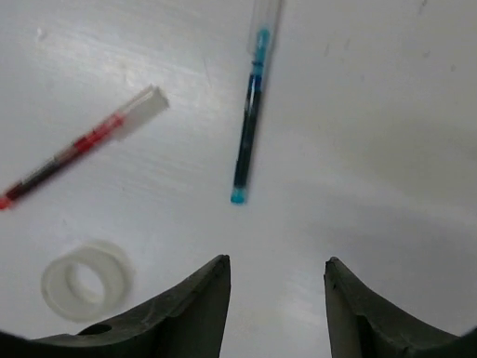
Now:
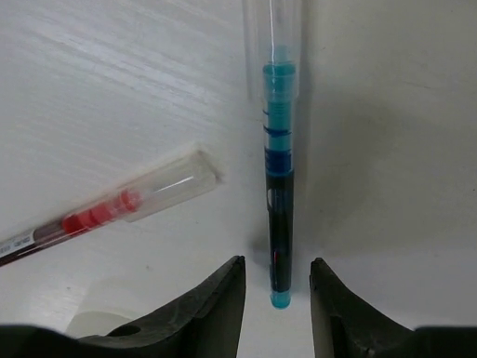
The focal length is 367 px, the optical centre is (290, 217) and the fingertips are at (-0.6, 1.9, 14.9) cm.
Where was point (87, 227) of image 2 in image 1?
[92, 141]
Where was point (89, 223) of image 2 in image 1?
[93, 137]
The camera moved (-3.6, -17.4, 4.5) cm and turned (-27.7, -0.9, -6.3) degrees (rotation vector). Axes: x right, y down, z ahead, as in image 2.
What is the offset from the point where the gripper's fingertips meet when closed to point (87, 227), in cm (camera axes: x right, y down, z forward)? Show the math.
Same point in image 1: (92, 141)
Lens distortion: small
Without the rotation = (92, 141) rotated by (27.7, 0.9, 6.3) degrees = (68, -113)
Shift in y = -113 − 227 = -340 px
Pixels from centre = -113 − 217 = -330 px
Depth = (focal length × move down − pixels from centre × move ahead) / shift = (367 × (-17.4) − (-330) × 4.5) / (-340) = (-6385.8 − (-1485)) / (-340) = -4900.8 / (-340) = 14.4 cm
Right of the camera = (x − centre x) × depth / focal length = (87 − 290) × 14.4 / 367 = -8.0 cm
Down from the camera = (y − centre y) × depth / focal length = (227 − 217) × 14.4 / 367 = 0.4 cm
Offset = (right, down, depth) − fingertips = (-8.0, 0.4, 14.4) − (-0.6, 1.9, 14.9) = (-7.4, -1.5, -0.5) cm
Between the fingers? no
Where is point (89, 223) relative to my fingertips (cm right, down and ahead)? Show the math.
Same point in image 1: (93, 137)
Lens distortion: small
Without the rotation = (93, 137) rotated by (27.7, 0.9, 6.3) degrees = (68, -119)
Shift in y = -119 − 223 = -342 px
Pixels from centre = -119 − 217 = -336 px
Depth = (focal length × move down − pixels from centre × move ahead) / shift = (367 × (-17.4) − (-336) × 4.5) / (-342) = (-6385.8 − (-1512)) / (-342) = -4873.8 / (-342) = 14.3 cm
Right of the camera = (x − centre x) × depth / focal length = (89 − 290) × 14.3 / 367 = -7.8 cm
Down from the camera = (y − centre y) × depth / focal length = (223 − 217) × 14.3 / 367 = 0.2 cm
Offset = (right, down, depth) − fingertips = (-7.8, 0.2, 14.3) − (-0.6, 1.9, 14.9) = (-7.2, -1.7, -0.6) cm
Between the fingers? no
